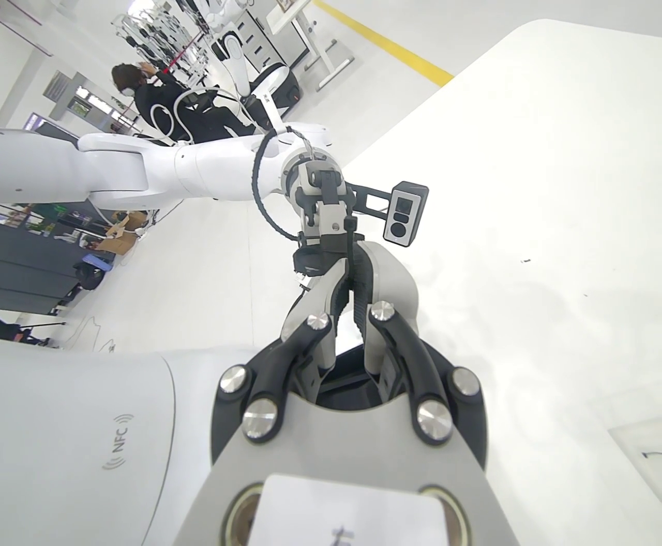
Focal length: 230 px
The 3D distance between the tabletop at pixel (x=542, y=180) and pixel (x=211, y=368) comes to 22.5 inches.
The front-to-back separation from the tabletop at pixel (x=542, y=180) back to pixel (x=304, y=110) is 84.2 inches.
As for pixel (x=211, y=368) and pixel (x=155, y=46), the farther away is pixel (x=155, y=46).
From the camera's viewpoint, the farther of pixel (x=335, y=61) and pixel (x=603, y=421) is pixel (x=335, y=61).
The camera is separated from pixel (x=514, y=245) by 14.6 inches.
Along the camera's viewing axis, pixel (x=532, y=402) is 11.4 inches out.
